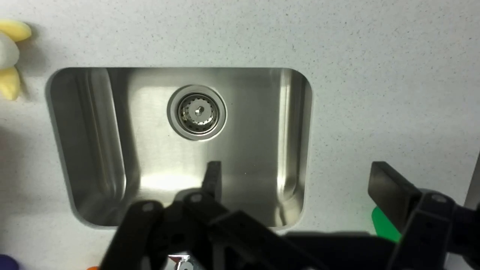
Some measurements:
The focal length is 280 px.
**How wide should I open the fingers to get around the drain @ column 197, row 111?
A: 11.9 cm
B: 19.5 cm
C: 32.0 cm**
A

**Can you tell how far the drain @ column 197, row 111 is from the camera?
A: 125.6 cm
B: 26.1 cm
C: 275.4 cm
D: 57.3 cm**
D

